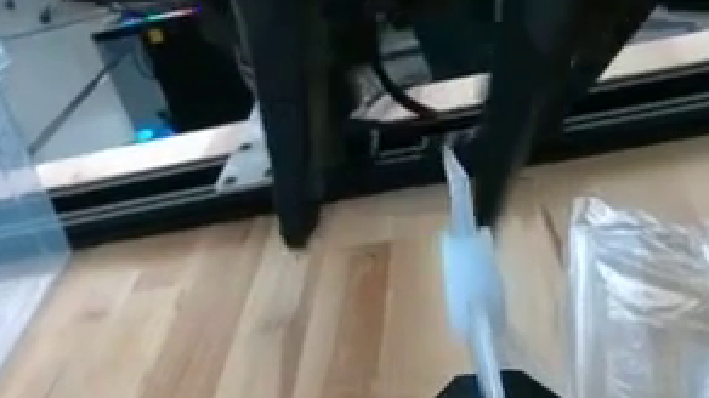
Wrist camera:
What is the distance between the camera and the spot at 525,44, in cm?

Roughly 14.3 centimetres

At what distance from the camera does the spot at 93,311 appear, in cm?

Roughly 51.9 centimetres

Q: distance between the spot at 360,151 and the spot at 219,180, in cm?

Roughly 10.9 centimetres

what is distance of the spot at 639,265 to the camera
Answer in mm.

Roughly 392 millimetres

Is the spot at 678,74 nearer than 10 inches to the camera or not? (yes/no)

No

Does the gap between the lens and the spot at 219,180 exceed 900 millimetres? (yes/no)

No

